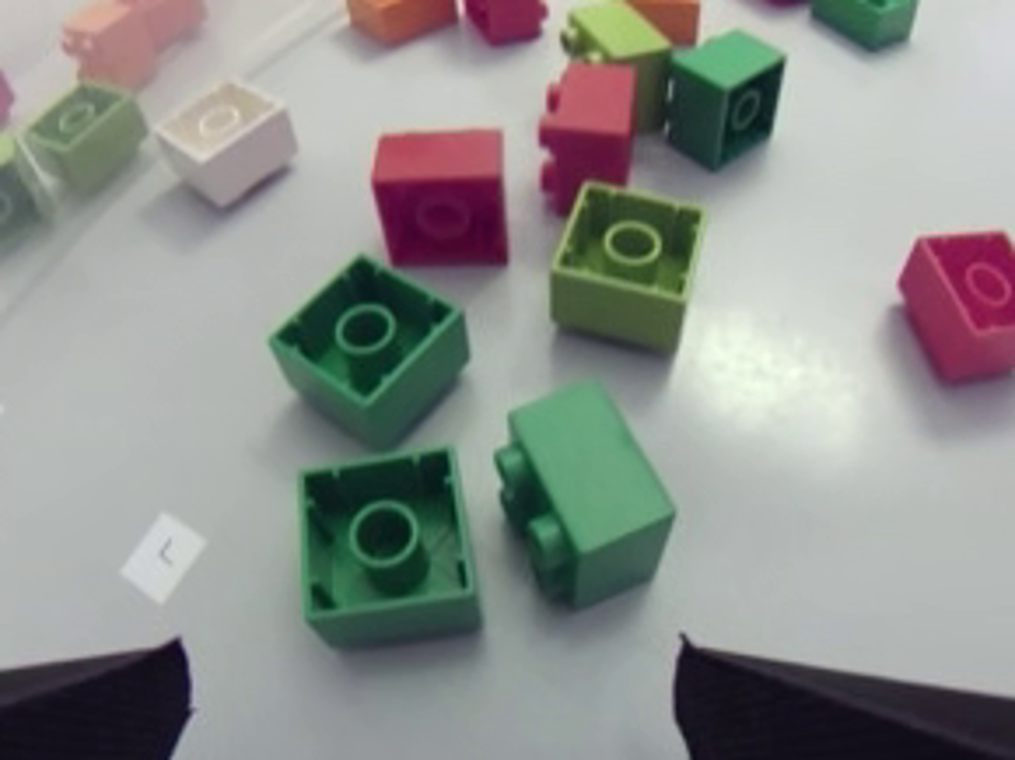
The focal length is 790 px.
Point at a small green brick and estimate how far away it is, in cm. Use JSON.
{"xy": [372, 348], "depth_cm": 16.9}
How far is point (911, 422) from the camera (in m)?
0.166
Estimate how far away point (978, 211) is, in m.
0.195
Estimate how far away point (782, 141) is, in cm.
21.6
